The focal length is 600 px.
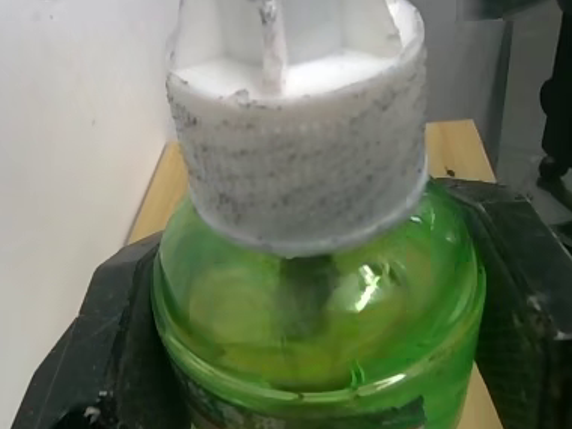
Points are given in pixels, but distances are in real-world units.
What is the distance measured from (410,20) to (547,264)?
0.032 meters

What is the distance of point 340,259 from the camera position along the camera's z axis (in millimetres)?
64

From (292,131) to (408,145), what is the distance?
0.012m

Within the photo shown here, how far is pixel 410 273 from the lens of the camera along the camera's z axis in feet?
0.216

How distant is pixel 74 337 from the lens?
68 millimetres

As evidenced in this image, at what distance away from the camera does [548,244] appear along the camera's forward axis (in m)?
0.071

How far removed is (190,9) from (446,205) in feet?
0.128

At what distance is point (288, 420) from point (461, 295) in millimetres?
24

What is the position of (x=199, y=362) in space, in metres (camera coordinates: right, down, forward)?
(-0.010, 0.017, 0.067)

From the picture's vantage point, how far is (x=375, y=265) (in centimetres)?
6.4

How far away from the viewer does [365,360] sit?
0.065 metres

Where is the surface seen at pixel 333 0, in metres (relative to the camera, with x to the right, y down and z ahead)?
(0.005, -0.021, 0.057)

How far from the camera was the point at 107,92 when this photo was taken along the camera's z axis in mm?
470

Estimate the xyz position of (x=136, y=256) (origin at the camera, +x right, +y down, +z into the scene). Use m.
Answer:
(-0.020, 0.006, 0.079)

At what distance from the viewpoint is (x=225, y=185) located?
60mm

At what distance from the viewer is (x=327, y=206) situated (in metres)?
0.058
